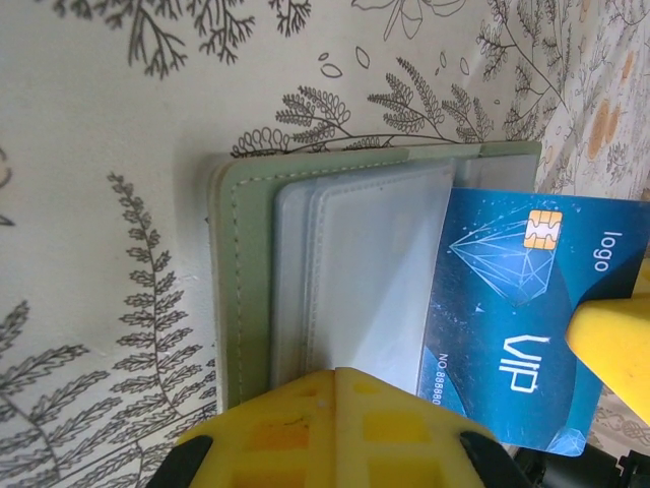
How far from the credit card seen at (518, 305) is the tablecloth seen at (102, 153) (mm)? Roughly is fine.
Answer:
112
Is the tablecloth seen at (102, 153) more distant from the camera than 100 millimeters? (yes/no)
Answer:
No
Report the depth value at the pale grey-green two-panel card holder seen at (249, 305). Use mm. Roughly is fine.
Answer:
76
